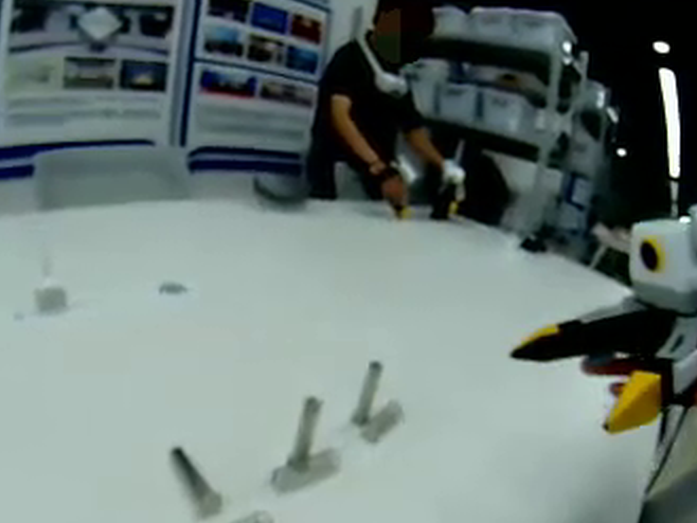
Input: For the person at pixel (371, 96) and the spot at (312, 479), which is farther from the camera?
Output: the person at pixel (371, 96)
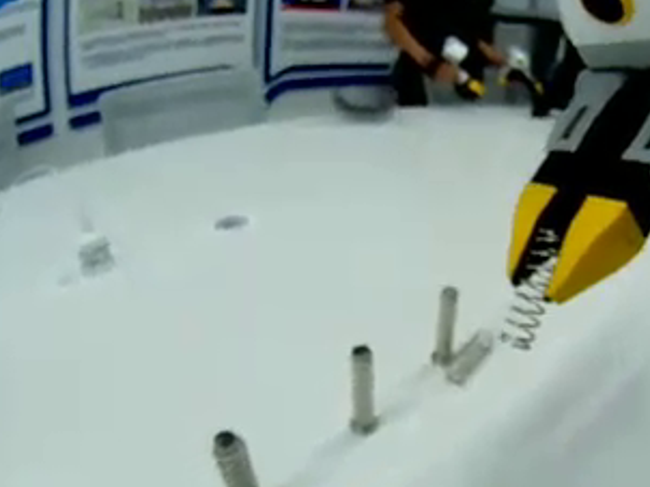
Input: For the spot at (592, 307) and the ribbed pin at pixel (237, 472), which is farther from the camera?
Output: the spot at (592, 307)
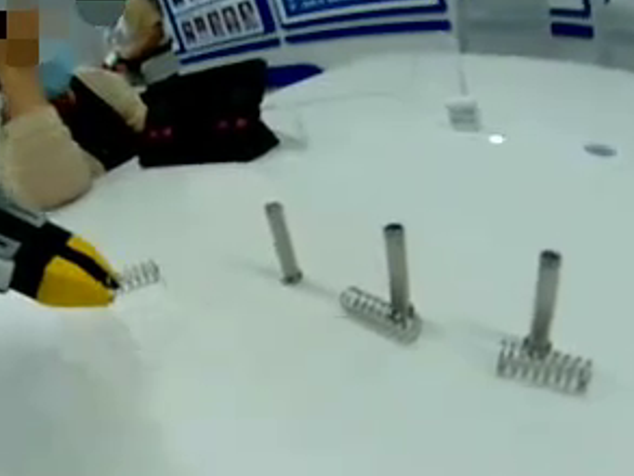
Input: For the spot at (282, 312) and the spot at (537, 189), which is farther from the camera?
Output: the spot at (537, 189)
